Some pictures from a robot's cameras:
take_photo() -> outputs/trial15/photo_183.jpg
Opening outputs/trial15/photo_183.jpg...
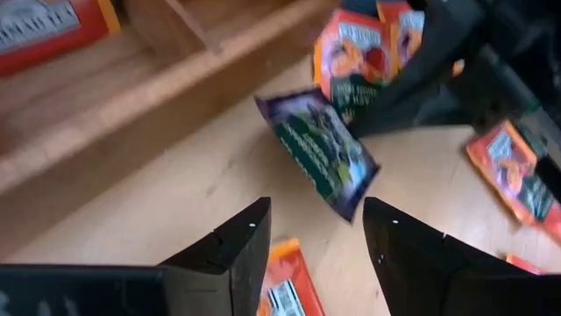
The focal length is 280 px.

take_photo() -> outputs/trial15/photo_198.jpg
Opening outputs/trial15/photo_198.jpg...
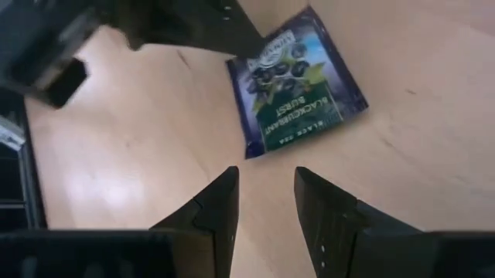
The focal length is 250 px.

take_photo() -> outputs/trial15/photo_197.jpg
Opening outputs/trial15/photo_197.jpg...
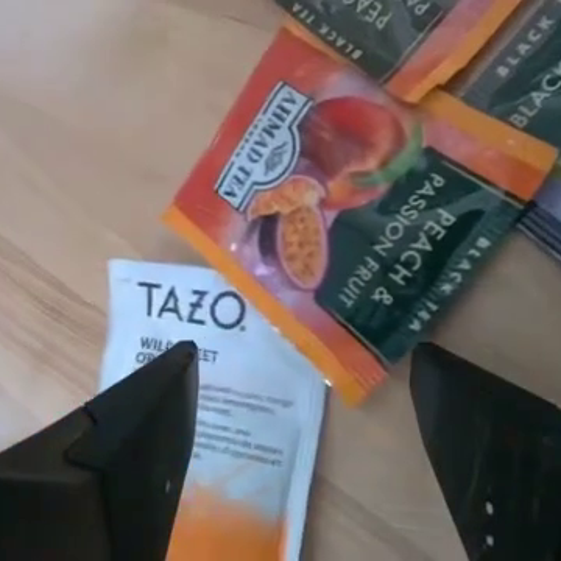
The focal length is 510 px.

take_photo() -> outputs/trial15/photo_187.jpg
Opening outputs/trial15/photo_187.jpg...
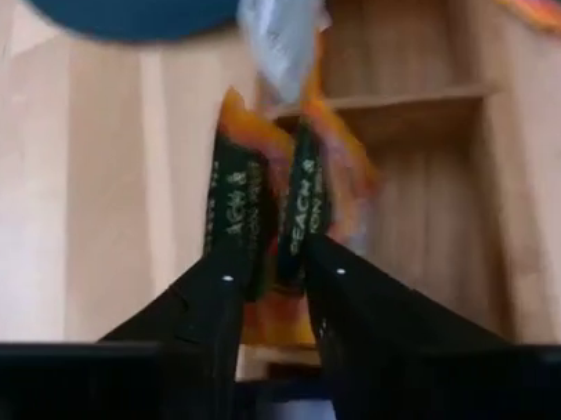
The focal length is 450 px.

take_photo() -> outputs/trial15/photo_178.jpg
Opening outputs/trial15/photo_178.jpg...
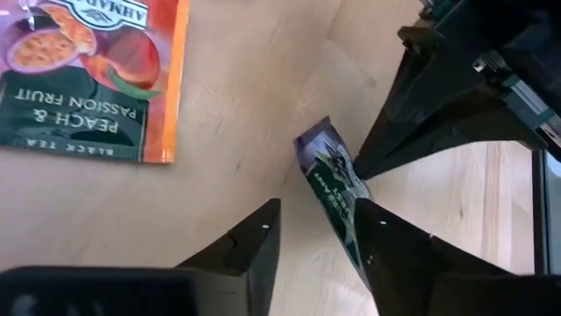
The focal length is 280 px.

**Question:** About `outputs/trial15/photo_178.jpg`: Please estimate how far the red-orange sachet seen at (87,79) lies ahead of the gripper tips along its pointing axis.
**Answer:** 0.7 cm

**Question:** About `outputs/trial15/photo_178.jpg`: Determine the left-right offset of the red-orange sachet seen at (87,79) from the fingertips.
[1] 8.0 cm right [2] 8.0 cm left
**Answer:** [2]

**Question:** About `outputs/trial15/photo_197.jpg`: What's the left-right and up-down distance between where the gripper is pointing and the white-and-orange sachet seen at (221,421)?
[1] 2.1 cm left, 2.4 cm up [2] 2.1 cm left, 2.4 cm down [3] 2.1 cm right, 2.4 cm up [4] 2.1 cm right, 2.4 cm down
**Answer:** [2]

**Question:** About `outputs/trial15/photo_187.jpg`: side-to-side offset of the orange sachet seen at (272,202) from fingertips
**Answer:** 0.1 cm left

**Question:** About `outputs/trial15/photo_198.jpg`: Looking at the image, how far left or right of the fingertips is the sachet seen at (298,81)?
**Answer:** 1.9 cm right

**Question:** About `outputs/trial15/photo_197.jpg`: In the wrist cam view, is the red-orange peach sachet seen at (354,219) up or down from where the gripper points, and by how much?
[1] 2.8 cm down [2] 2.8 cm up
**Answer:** [2]

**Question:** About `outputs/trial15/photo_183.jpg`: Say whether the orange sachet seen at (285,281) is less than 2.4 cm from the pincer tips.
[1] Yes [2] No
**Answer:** [2]

